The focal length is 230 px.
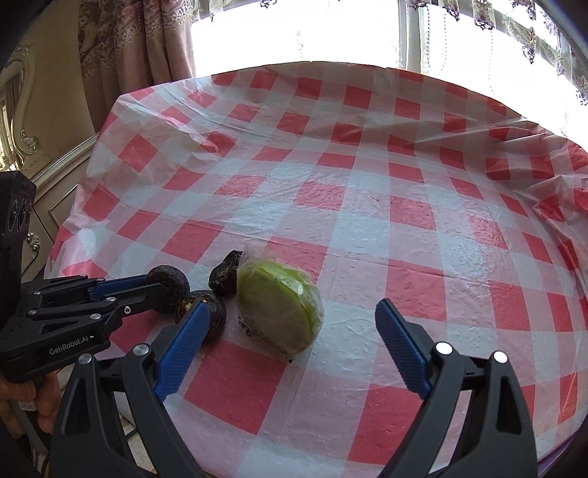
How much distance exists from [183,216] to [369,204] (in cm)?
22.7

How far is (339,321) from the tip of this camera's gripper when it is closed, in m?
0.046

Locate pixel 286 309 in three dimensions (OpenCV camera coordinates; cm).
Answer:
(-0.3, 3.5, 11.5)

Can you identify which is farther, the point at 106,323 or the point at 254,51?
the point at 254,51

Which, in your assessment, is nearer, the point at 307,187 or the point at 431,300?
the point at 431,300

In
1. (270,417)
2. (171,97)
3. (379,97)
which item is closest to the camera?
(270,417)

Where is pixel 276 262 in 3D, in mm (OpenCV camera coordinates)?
(-9, 12, 126)

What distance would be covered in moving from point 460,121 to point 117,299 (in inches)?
23.69

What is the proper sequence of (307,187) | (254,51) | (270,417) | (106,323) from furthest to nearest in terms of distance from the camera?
(254,51)
(307,187)
(270,417)
(106,323)

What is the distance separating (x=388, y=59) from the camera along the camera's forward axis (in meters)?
0.440

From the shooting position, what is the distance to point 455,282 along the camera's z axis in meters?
0.165

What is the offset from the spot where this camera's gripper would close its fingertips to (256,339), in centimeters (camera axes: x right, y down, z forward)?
(-2.7, 3.2, 1.9)

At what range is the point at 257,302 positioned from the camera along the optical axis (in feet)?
0.418

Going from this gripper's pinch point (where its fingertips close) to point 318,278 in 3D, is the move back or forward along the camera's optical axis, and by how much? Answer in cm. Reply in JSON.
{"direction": "forward", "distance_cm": 5.4}

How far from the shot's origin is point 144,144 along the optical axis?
309mm

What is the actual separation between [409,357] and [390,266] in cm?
12.5

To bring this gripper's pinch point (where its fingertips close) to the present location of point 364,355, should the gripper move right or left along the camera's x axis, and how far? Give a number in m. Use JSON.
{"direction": "right", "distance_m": 0.047}

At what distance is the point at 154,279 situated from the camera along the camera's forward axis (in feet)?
0.511

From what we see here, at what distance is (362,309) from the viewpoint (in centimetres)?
16.0

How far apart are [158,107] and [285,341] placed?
45.7 centimetres

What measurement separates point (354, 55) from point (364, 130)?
0.280 m

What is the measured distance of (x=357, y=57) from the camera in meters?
0.440

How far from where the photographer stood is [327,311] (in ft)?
0.530

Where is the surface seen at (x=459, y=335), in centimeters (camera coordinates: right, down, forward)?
(12.9, 7.2, 13.0)

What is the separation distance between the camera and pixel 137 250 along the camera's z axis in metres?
0.223

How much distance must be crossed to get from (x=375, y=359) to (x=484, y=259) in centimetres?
16.8

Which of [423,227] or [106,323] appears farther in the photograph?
[423,227]
